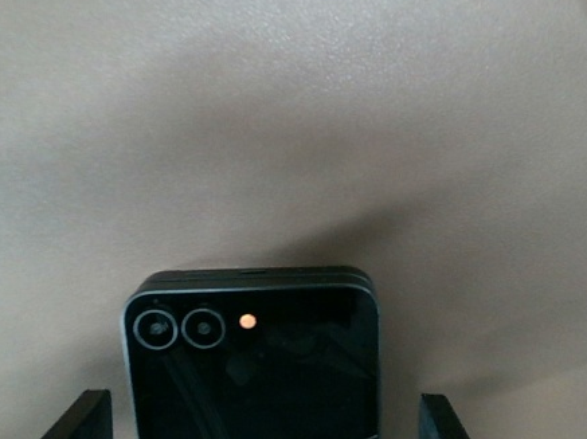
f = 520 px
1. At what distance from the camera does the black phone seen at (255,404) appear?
14.9 cm
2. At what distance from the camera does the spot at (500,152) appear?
14.4 cm
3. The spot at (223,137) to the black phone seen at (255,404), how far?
7.6 cm
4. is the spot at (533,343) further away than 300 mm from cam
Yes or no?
No
